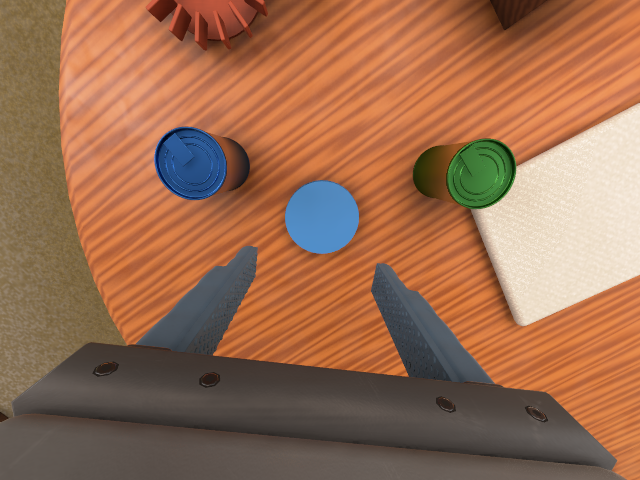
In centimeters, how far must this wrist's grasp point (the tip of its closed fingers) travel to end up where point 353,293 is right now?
17.6

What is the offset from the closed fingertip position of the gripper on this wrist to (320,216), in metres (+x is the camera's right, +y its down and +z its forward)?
(0.004, -0.051, 0.118)

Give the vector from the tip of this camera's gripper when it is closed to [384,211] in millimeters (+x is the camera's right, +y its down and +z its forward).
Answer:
(84, -58, 132)

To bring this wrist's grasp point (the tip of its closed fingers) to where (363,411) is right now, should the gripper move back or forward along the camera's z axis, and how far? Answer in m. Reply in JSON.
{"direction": "back", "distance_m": 0.144}

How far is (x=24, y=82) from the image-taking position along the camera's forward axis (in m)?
0.977

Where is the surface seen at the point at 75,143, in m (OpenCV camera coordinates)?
(-0.281, -0.111, 0.312)

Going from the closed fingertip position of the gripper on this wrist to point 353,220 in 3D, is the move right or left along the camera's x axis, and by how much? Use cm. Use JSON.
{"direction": "right", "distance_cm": 4.4}

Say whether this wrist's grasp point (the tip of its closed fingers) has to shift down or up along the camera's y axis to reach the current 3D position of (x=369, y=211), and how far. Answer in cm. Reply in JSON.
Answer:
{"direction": "up", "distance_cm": 5.8}

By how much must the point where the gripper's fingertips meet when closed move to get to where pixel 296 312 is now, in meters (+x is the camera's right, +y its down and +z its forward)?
(-0.029, 0.078, 0.168)

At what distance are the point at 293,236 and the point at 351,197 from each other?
8.4 cm

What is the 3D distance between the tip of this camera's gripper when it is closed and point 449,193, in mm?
143

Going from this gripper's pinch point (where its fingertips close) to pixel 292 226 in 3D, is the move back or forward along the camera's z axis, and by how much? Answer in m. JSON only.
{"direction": "forward", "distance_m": 0.122}

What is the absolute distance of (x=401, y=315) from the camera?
0.469ft

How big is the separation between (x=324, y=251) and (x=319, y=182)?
0.085 meters

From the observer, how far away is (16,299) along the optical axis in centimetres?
120.1

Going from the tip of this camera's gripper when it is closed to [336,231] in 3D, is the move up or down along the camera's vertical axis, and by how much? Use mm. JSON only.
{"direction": "up", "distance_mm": 33}

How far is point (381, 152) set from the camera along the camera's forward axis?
0.320 meters

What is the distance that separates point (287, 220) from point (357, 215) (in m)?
0.084

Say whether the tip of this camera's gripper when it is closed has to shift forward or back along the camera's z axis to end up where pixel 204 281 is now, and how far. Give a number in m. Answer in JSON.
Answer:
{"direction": "back", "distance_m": 0.071}

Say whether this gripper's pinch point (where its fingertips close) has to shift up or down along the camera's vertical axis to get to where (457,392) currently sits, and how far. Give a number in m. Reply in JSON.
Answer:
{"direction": "down", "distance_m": 0.018}
